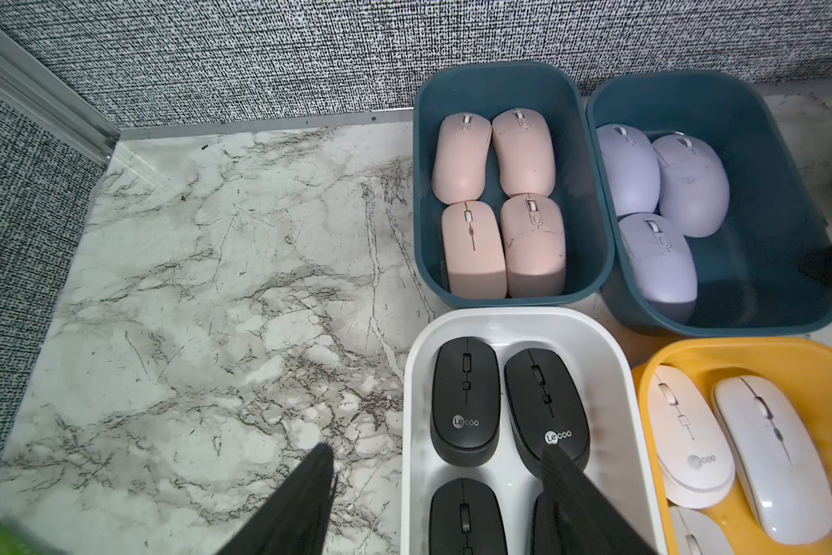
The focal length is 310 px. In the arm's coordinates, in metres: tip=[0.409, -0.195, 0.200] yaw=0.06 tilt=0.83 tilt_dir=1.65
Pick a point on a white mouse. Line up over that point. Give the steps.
White mouse: at (695, 459)
Going straight down, the gripper lands at: (434, 428)
Offset right in the picture ≈ 0.188 m
Offset up in the picture ≈ -0.018 m
Picture right, in the arm's axes = (cos(yaw), sin(yaw)) = (cos(0.06), sin(0.06)) = (0.998, 0.060)
Picture up, in the arm's axes = (-sin(yaw), cos(yaw)) = (-0.060, 0.998)
Move = offset right * picture right + offset up * picture up = 0.188 * (0.998, 0.060) + (-0.018) * (-0.060, 0.998) = (0.189, -0.007) m
Goal = tip + move = (0.409, -0.195) + (0.189, -0.007) = (0.598, -0.202) m
Distance to move = sqrt(0.189^2 + (-0.007)^2) = 0.189 m
Lined up before the move (within 0.02 m)? 0.189 >= 0.02, so no
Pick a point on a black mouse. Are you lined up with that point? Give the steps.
Black mouse: at (464, 415)
Going straight down, the gripper lands at: (434, 428)
Offset right in the picture ≈ 0.024 m
Offset up in the picture ≈ 0.010 m
Picture right, in the arm's axes = (cos(yaw), sin(yaw)) = (cos(0.06), sin(0.06)) = (0.998, 0.060)
Picture up, in the arm's axes = (-sin(yaw), cos(yaw)) = (-0.060, 0.998)
Move = offset right * picture right + offset up * picture up = 0.024 * (0.998, 0.060) + 0.010 * (-0.060, 0.998) = (0.023, 0.011) m
Goal = tip + move = (0.409, -0.195) + (0.023, 0.011) = (0.432, -0.184) m
Distance to move = sqrt(0.023^2 + 0.011^2) = 0.025 m
Lined up (within 0.02 m)? 0.025 >= 0.02, so no
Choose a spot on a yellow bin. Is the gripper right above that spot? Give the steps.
Yellow bin: at (779, 361)
Going straight down, the gripper lands at: (434, 428)
Offset right in the picture ≈ 0.267 m
Offset up in the picture ≈ 0.046 m
Picture right, in the arm's axes = (cos(yaw), sin(yaw)) = (cos(0.06), sin(0.06)) = (0.998, 0.060)
Picture up, in the arm's axes = (-sin(yaw), cos(yaw)) = (-0.060, 0.998)
Move = offset right * picture right + offset up * picture up = 0.267 * (0.998, 0.060) + 0.046 * (-0.060, 0.998) = (0.264, 0.062) m
Goal = tip + move = (0.409, -0.195) + (0.264, 0.062) = (0.673, -0.133) m
Distance to move = sqrt(0.264^2 + 0.062^2) = 0.271 m
Lined up (within 0.02 m)? 0.271 >= 0.02, so no
